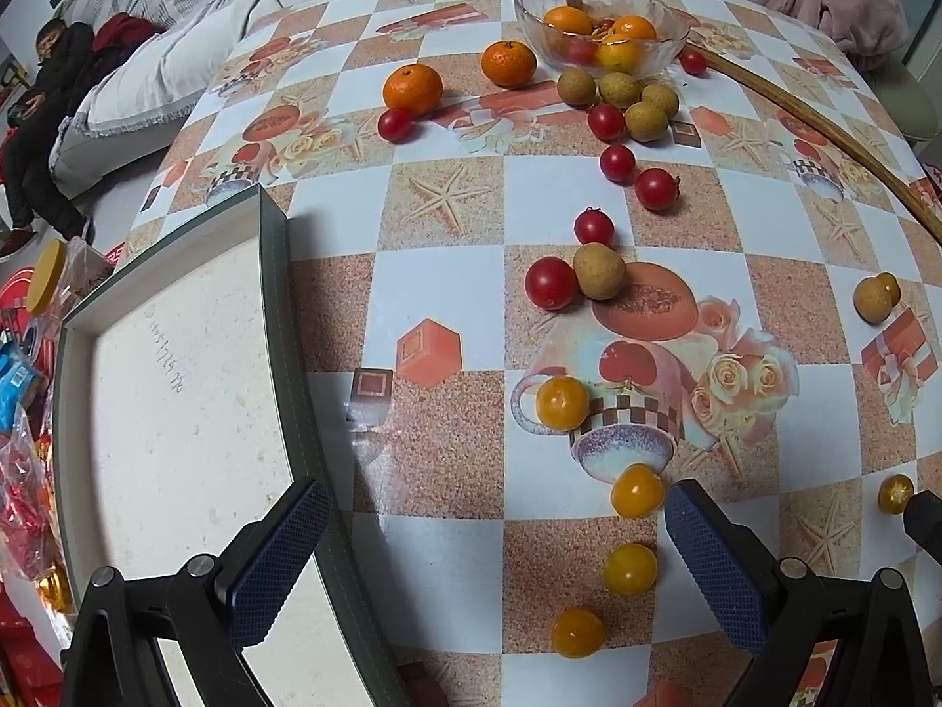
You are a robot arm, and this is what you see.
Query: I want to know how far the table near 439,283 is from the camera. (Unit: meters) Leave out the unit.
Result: 0.190
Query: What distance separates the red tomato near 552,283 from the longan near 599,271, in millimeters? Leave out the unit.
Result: 21
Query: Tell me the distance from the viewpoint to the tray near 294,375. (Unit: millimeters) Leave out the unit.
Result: 167
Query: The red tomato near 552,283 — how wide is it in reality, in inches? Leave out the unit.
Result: 0.9
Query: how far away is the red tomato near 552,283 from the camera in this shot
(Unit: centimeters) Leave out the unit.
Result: 16.6
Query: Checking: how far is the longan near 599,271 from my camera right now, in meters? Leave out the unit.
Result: 0.164
